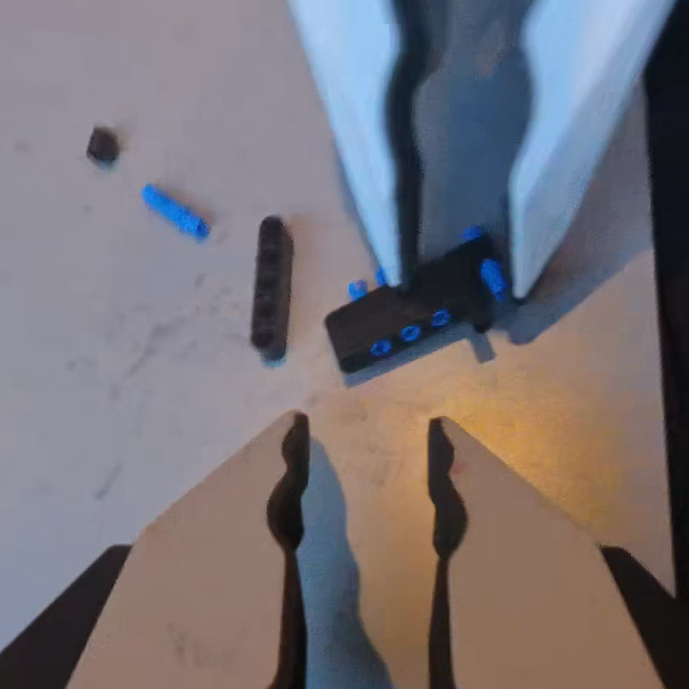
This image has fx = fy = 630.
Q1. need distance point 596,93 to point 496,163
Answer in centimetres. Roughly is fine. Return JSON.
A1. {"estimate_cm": 6}

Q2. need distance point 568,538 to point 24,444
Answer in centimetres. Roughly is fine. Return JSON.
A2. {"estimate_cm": 16}

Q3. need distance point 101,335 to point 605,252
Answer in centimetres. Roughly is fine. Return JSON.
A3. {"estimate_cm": 14}

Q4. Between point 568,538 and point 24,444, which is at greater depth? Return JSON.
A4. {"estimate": "point 24,444"}

